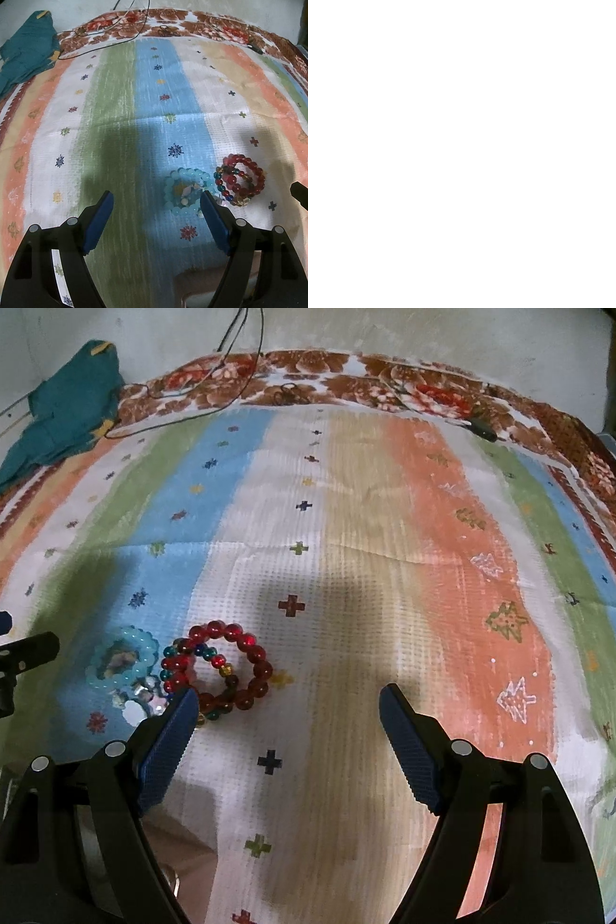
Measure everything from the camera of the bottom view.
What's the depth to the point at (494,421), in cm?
about 46.8 cm

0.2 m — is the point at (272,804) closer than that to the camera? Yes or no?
yes

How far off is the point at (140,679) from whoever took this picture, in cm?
about 19.3 cm

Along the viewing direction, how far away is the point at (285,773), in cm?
about 16.1 cm

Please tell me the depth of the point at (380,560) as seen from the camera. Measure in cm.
about 24.5 cm

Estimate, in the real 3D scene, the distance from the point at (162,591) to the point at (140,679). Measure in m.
about 0.083 m

